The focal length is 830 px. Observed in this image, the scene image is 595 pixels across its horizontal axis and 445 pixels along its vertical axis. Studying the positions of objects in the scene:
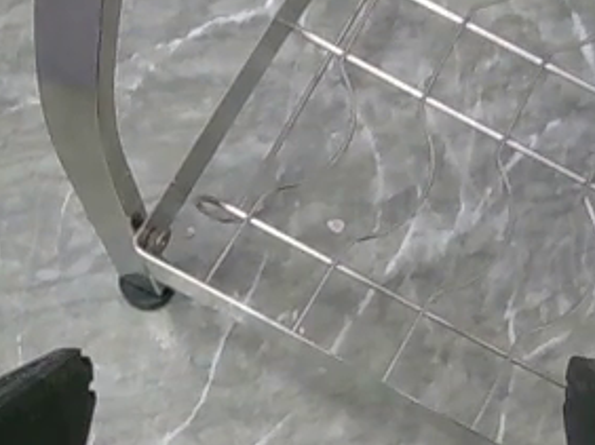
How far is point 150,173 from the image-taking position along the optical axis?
0.383 meters

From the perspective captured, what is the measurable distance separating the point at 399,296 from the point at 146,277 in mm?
108

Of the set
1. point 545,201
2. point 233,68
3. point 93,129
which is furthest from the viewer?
point 233,68

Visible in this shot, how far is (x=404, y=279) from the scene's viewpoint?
363 millimetres

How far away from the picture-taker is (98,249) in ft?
1.207

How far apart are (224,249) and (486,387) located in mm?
128

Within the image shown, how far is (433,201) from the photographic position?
37.9cm

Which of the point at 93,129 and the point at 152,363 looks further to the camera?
the point at 152,363

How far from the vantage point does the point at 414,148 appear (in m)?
0.390

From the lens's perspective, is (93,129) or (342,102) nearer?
(93,129)

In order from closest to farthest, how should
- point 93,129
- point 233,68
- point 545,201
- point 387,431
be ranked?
point 93,129, point 387,431, point 545,201, point 233,68

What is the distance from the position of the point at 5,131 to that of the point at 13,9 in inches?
2.70

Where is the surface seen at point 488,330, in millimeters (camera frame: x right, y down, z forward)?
(83, 47, 354)

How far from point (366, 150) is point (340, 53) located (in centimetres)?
5.5

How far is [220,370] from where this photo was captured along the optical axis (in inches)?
13.62

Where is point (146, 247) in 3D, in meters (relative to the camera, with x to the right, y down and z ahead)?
(-0.056, 0.010, 0.317)

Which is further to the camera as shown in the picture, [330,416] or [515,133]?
[515,133]

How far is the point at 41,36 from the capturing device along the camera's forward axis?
8.77 inches

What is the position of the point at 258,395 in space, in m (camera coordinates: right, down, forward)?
(-0.016, 0.072, 0.341)

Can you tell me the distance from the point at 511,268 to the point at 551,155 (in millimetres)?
64

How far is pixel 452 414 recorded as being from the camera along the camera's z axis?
1.111 ft

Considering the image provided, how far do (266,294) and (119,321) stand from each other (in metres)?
0.063

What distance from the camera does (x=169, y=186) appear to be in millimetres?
361
